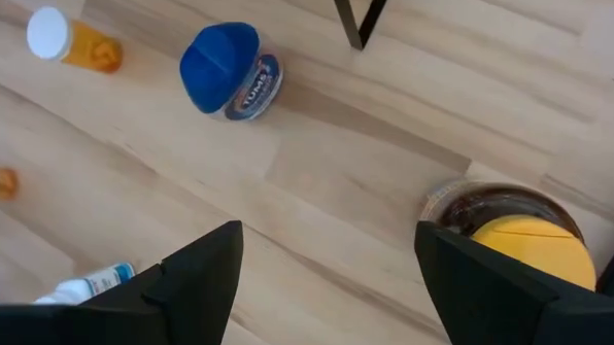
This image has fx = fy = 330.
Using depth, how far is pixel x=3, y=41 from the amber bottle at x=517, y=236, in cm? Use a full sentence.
A straight line from pixel x=3, y=41 to the amber bottle at x=517, y=236 would be 54.3 centimetres long.
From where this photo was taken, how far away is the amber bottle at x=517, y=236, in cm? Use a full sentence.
The distance between the lens and the amber bottle at x=517, y=236 is 14.3 centimetres.
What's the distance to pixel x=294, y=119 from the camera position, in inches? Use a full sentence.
The distance between the lens and pixel x=294, y=119 is 12.0 inches.
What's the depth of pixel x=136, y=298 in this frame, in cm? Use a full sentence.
From the viewpoint of this photo, pixel x=136, y=298 is 5.8 centimetres away.
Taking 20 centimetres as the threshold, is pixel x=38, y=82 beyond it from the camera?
yes
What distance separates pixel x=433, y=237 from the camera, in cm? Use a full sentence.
Along the camera's viewing axis, pixel x=433, y=237 is 9.4 centimetres out.
